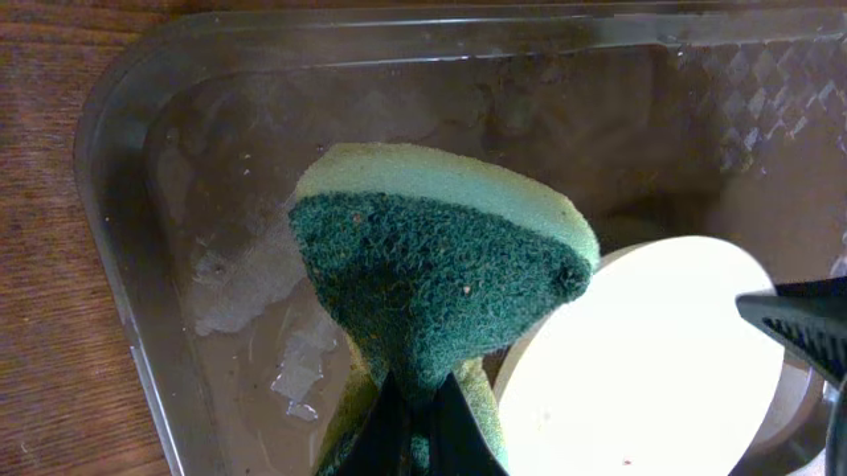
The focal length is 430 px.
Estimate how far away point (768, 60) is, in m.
0.216
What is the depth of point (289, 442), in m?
0.182
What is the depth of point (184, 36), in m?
0.127
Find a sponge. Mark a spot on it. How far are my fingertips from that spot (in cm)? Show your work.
Where the fingertips would meet: pixel (420, 391), depth ≈ 9.5 cm
Sponge: pixel (447, 249), depth ≈ 7.5 cm
Forward = object depth - fingertip depth = 7.5 - 9.5 = -2.0 cm
Right of the fingertips ≈ 0.5 cm
Down from the fingertips ≈ -3.2 cm
Distance = √(forward² + right² + down²) = √((-2.0)² + 0.5² + (-3.2)²) = 3.8 cm
